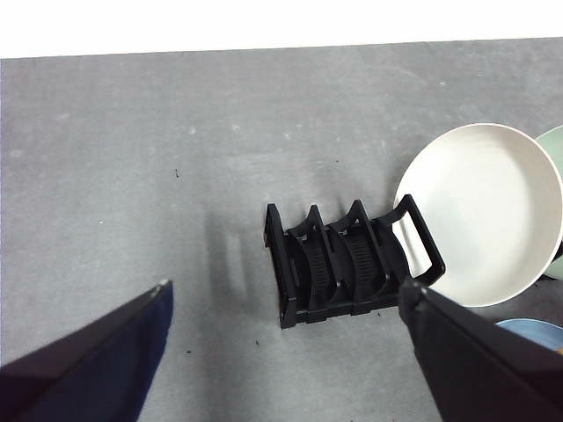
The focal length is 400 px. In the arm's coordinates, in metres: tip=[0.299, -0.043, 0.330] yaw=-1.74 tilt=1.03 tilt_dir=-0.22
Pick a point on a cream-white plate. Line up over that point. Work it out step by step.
Cream-white plate: pixel (479, 215)
Going straight down, the gripper lands: below the picture
Gap right in the picture ≈ 0.235 m
Gap up in the picture ≈ 0.216 m
Picture right, in the arm's axes = (cos(yaw), sin(yaw)) = (cos(-1.74), sin(-1.74)) = (-0.168, -0.986)
Picture up, in the arm's axes = (-sin(yaw), cos(yaw)) = (0.986, -0.168)
Move = gap right × picture right + gap up × picture up = 0.235 × (-0.168, -0.986) + 0.216 × (0.986, -0.168) = (0.173, -0.268) m
New position = tip + move = (0.299, -0.043) + (0.173, -0.268) = (0.472, -0.311) m
Distance to move = √(0.173² + (-0.268)²) = 0.319 m
Already lined up (within 0.02 m)? 0.319 ≥ 0.02, so no
